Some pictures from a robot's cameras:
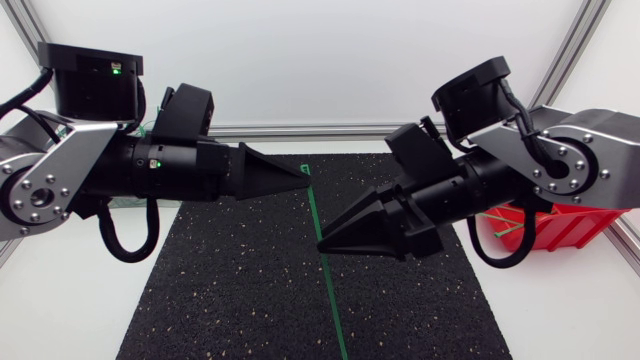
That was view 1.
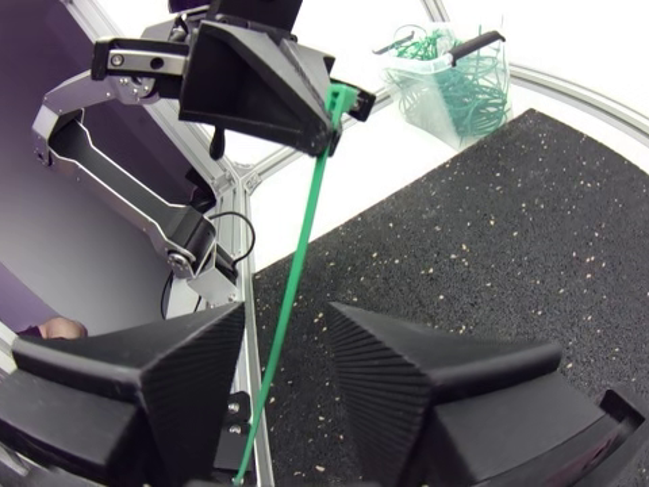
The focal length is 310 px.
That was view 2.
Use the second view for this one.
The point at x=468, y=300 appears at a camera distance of 296 mm.
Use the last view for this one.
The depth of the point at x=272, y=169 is 766 mm.
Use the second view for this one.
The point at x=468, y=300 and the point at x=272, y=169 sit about 604 mm from each other.
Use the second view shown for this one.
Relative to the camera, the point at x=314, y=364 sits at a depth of 336 mm.
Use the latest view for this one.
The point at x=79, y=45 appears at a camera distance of 1625 mm.
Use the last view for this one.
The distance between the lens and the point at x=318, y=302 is 399 mm.
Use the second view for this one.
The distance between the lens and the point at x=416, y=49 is 477 mm.
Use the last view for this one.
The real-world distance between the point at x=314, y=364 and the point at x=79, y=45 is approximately 3121 mm.
